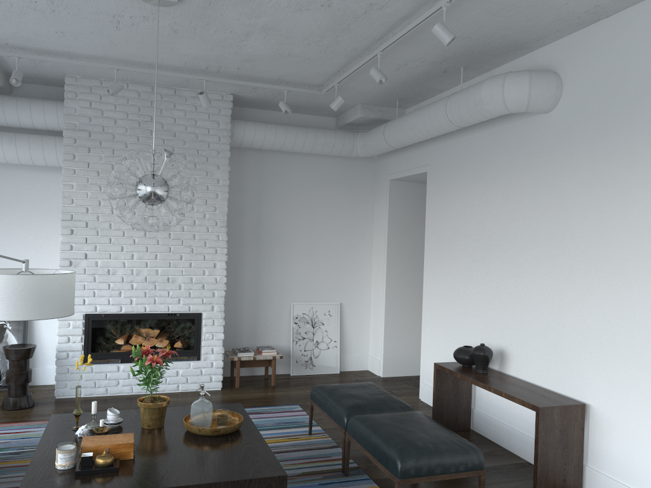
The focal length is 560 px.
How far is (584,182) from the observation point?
12.9 ft

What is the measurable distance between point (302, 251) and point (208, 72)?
2.52 meters

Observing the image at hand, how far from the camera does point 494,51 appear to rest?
14.8 feet

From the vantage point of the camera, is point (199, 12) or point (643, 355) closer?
point (643, 355)

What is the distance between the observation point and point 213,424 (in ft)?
12.3

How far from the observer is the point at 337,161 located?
715 centimetres

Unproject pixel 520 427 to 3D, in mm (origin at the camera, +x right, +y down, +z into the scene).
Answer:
(1556, 1460, 4488)

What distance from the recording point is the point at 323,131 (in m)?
6.61

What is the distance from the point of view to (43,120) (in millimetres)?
5636

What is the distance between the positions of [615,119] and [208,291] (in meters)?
4.17

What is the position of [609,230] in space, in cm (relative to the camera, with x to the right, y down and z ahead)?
(187, -9, 372)

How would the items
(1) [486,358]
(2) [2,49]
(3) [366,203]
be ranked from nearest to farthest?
(1) [486,358], (2) [2,49], (3) [366,203]

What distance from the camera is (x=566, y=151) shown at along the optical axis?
13.5ft

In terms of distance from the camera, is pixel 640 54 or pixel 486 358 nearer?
pixel 640 54

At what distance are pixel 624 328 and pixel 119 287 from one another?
456cm

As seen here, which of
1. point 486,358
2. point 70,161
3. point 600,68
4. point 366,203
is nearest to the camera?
point 600,68

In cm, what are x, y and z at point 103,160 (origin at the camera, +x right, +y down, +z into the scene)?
(-224, -84, 570)

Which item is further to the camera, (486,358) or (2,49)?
(2,49)

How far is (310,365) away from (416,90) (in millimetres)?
3484

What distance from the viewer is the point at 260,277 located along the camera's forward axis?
6.85 meters

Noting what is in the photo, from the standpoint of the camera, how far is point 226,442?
345 cm

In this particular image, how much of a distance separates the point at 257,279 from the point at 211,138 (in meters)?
1.80

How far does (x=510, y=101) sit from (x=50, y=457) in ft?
12.6
